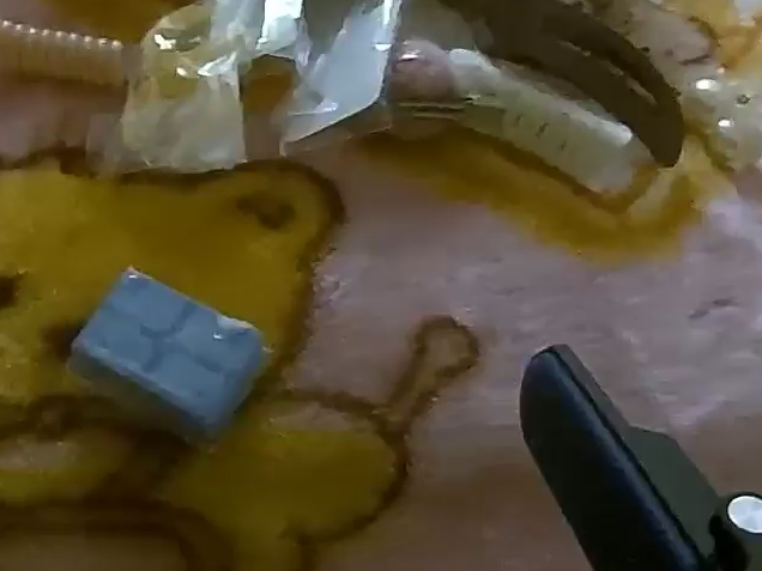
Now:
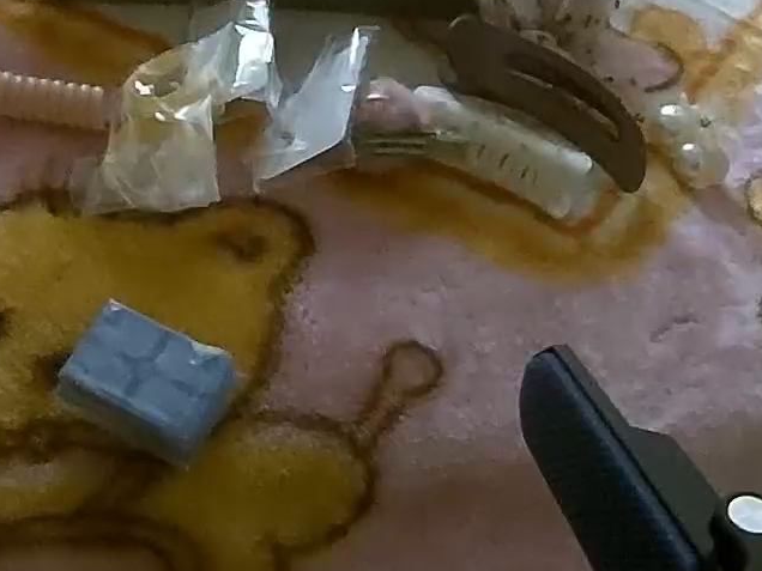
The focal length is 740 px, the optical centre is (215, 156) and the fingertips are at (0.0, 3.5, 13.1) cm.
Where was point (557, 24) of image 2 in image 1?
out of view
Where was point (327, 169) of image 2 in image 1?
[359, 132]
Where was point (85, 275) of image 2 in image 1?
[101, 240]
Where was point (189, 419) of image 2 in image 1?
[213, 398]
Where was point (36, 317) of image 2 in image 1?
[49, 285]
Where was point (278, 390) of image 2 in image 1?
[307, 368]
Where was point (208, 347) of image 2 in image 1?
[234, 320]
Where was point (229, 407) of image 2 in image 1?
[255, 385]
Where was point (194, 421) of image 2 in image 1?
[218, 401]
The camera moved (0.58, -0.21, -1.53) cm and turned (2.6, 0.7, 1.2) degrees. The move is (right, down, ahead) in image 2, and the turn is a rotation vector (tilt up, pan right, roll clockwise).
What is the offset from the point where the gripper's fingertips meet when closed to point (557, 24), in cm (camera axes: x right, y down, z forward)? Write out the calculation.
Same point in image 1: out of view, so can't triangulate
Depth ≈ 31.9 cm
Right of the camera ≈ 16.2 cm
Down from the camera ≈ -6.2 cm
Offset = (right, down, depth) − fingertips = (16.2, -6.2, 31.9) − (0.0, 3.5, 13.1) = (16.2, -9.7, 18.8) cm
Is that point where the fingertips would close? no
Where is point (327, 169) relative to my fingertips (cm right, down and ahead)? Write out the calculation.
Same point in image 1: (359, 132)
Lens distortion: too large to triangulate
Depth ≈ 25.4 cm
Right of the camera = (x − centre x) × depth / focal length = (327 − 215) × 25.4 / 740 = 3.8 cm
Down from the camera = (y − centre y) × depth / focal length = (169 − 156) × 25.4 / 740 = 0.4 cm
Offset = (right, down, depth) − fingertips = (3.8, 0.4, 25.4) − (0.0, 3.5, 13.1) = (3.8, -3.1, 12.3) cm
Is that point where the fingertips would close? no
